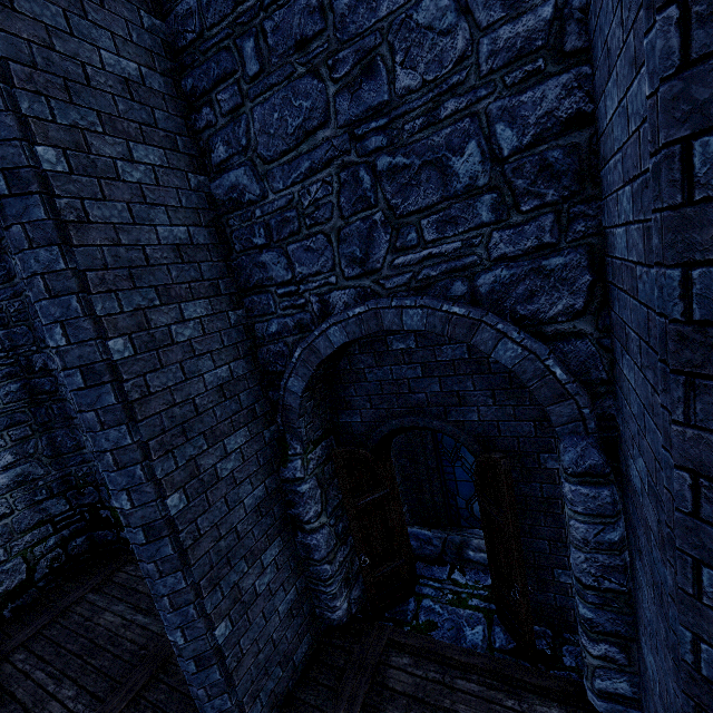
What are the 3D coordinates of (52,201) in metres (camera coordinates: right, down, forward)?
(-2.33, -1.19, 2.73)

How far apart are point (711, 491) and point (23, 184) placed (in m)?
4.32

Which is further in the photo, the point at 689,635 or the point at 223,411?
the point at 223,411

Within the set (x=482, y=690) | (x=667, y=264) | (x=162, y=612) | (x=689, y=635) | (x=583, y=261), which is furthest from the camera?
(x=482, y=690)

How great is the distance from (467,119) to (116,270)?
312cm

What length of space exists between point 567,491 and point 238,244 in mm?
4099

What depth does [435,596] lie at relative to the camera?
17.1 feet

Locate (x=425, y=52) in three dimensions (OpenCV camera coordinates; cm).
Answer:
(53, -234, 274)

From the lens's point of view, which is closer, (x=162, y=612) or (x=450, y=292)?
(x=450, y=292)

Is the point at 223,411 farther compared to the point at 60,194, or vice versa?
the point at 223,411

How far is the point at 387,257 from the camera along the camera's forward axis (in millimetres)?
3330

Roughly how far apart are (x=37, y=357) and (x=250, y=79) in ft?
22.7

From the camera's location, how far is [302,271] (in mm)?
3785

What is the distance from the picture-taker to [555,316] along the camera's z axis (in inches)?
112

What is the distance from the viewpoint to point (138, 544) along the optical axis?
3.22 m

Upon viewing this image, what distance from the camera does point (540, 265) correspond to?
2799 mm

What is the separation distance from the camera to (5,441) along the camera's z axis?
271 inches

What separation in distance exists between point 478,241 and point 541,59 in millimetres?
1226

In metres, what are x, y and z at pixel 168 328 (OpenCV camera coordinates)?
(-1.80, -0.27, 3.42)

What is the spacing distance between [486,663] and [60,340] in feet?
18.2

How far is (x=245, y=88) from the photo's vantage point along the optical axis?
3492 millimetres

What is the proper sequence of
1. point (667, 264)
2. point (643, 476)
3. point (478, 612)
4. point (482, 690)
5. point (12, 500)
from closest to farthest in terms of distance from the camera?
point (667, 264) < point (643, 476) < point (482, 690) < point (478, 612) < point (12, 500)

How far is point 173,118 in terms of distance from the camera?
3.68 m
